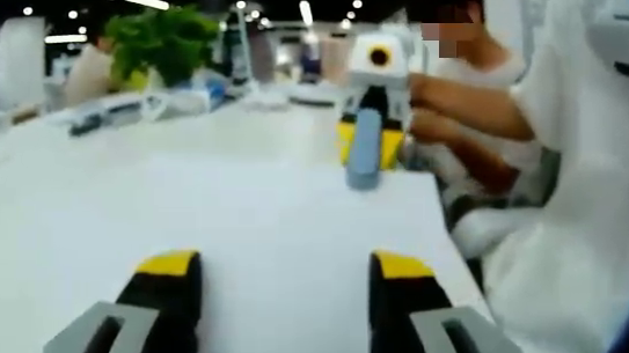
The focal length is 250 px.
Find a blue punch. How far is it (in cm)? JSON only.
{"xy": [361, 167], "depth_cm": 18.4}
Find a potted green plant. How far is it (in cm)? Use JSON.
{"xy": [167, 42], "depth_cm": 44.4}
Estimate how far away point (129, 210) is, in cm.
15.8
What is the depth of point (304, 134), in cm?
36.1
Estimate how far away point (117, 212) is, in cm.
15.3
